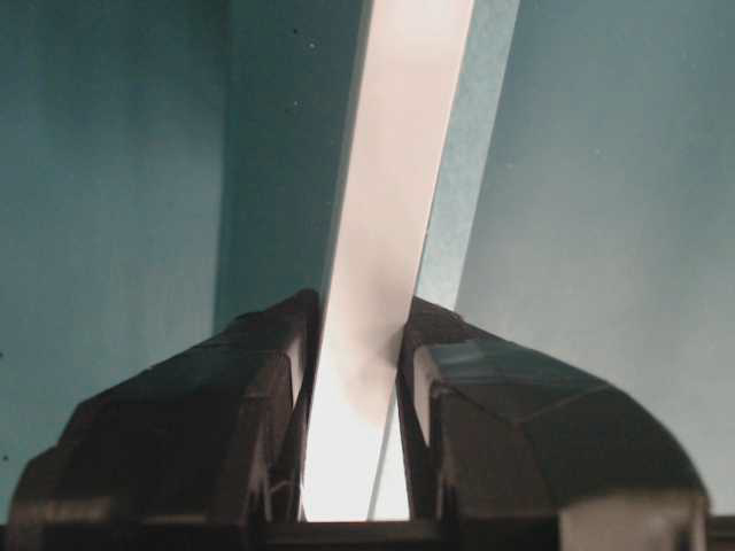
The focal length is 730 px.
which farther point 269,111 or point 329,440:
Point 269,111
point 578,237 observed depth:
8 inches
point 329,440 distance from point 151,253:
4 inches
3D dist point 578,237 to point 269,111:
4 inches
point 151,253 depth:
8 inches
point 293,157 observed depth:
8 inches
